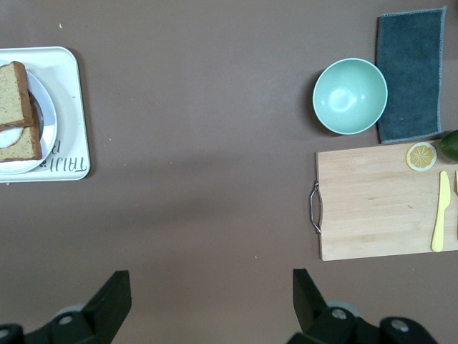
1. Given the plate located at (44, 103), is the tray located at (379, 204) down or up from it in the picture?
Down.
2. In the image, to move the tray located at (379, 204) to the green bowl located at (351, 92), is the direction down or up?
Up.
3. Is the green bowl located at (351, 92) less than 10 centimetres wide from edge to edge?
Nope.
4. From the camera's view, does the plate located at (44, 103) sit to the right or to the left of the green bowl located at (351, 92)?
Left.
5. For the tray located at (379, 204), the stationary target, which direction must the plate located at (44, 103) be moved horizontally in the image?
Right.
